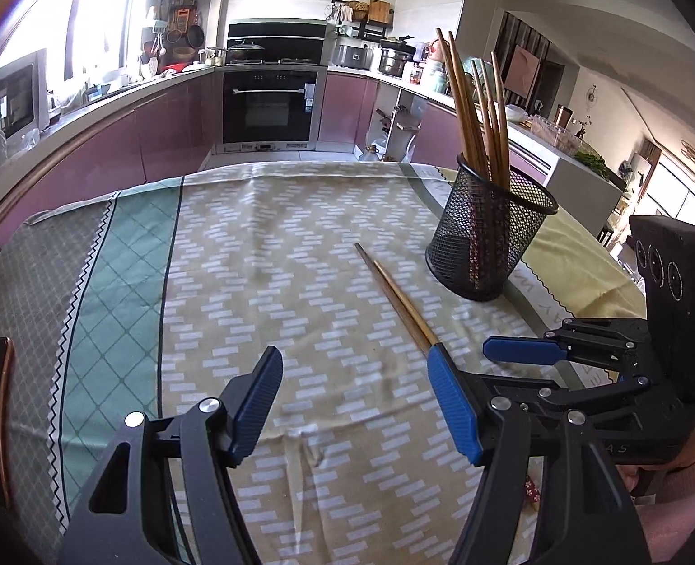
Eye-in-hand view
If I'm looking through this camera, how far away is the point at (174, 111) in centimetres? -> 99.4
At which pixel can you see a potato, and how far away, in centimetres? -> not visible
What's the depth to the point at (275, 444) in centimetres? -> 11.9
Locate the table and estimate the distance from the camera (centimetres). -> (262, 255), 21.0 cm
